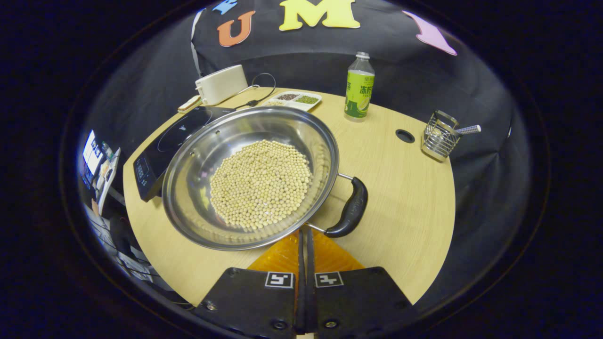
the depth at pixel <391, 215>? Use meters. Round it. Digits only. 0.19
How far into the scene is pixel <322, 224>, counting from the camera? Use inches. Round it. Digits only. 8
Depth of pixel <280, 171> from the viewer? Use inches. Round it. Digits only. 9
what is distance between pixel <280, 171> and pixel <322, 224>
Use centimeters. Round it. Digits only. 11
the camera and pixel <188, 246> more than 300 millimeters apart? No.
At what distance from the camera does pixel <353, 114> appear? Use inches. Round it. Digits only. 13
